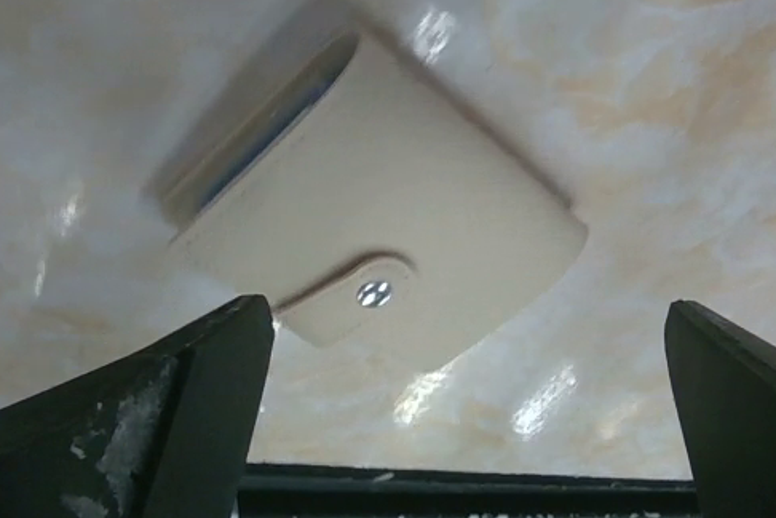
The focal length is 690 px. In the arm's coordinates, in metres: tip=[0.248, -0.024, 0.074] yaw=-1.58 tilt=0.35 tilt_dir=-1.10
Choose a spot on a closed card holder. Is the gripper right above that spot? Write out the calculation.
Closed card holder: at (390, 205)
Going straight down, the gripper lands at: (407, 188)
Gap right in the picture ≈ -0.006 m
Gap up in the picture ≈ -0.004 m
Picture right, in the arm's axes = (cos(yaw), sin(yaw)) = (cos(-1.58), sin(-1.58)) = (-0.009, -1.000)
Picture up, in the arm's axes = (-sin(yaw), cos(yaw)) = (1.000, -0.009)
Move = gap right * picture right + gap up * picture up = -0.006 * (-0.009, -1.000) + (-0.004) * (1.000, -0.009) = (-0.004, 0.006) m
New position = tip + move = (0.248, -0.024) + (-0.004, 0.006) = (0.244, -0.018) m
Distance to move = sqrt((-0.004)^2 + 0.006^2) = 0.007 m
Lined up (within 0.02 m)? 0.007 < 0.02, so yes
